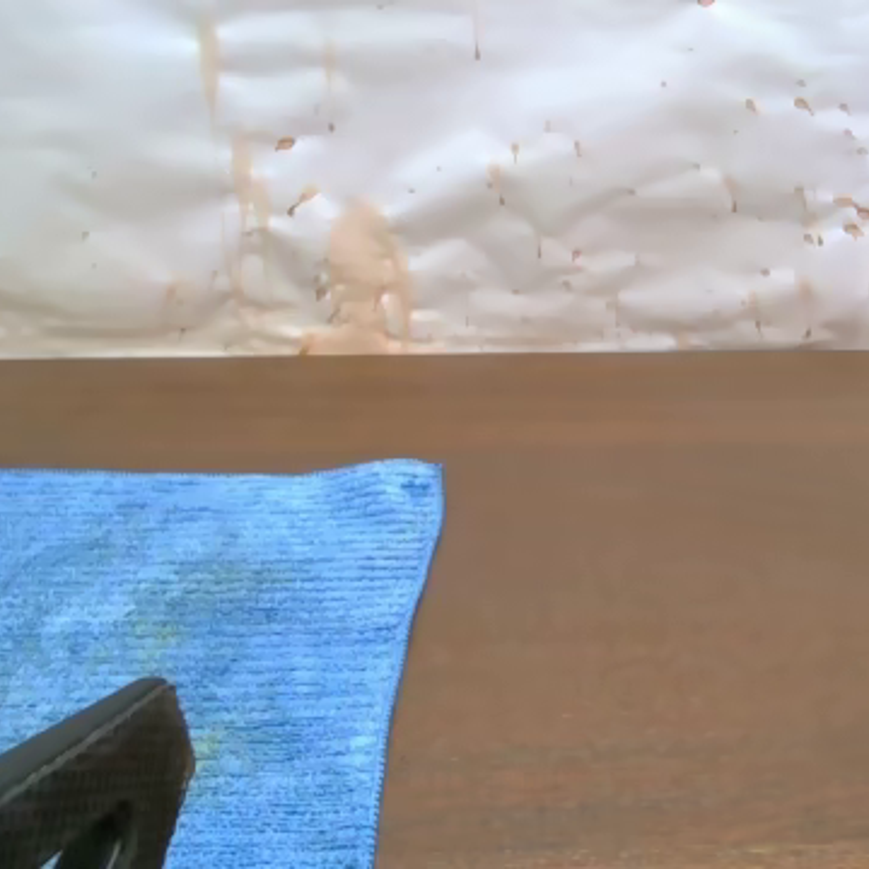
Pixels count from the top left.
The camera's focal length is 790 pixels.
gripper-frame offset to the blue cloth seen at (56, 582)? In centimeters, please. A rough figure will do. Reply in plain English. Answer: Measured from the fingertips in the gripper frame, the blue cloth seen at (56, 582) lies 25 cm left, 15 cm down and 21 cm forward.
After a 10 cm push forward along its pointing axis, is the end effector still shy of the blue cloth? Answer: yes
